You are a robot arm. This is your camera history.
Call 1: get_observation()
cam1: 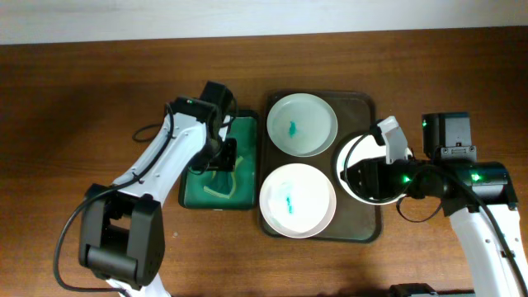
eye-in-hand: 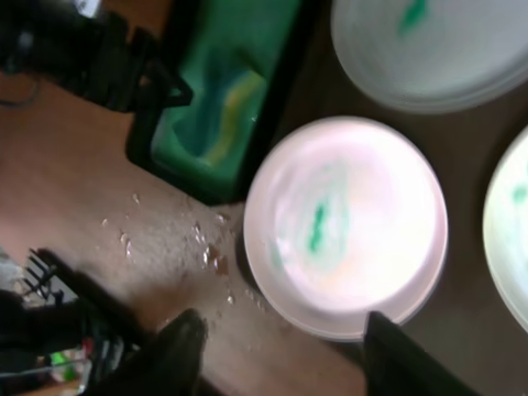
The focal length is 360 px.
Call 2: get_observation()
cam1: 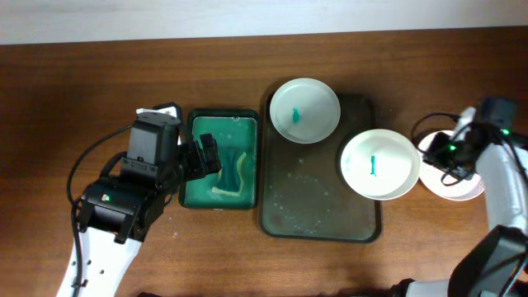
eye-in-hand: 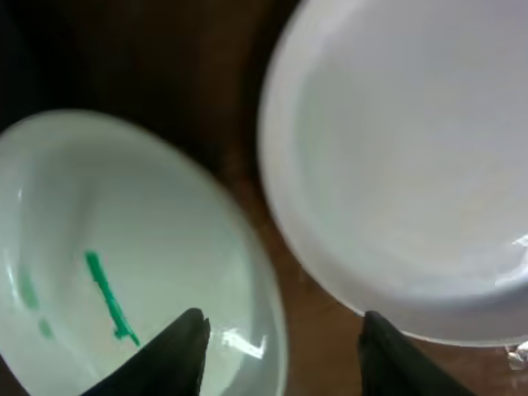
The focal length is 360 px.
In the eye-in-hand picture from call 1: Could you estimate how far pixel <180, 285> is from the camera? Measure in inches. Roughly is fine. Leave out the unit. 17
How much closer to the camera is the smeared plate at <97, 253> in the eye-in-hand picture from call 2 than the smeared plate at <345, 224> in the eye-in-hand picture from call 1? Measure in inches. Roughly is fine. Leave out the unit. 4
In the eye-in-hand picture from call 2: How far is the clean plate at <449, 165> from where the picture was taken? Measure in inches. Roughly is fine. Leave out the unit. 7
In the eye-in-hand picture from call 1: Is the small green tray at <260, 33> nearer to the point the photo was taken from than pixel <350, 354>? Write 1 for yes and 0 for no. 0
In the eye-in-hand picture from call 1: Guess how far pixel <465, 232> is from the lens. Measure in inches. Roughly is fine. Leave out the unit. 10
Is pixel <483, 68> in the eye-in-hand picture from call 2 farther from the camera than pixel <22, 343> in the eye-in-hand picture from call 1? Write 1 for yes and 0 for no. 0
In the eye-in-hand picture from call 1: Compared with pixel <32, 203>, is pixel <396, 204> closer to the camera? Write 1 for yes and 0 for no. 1
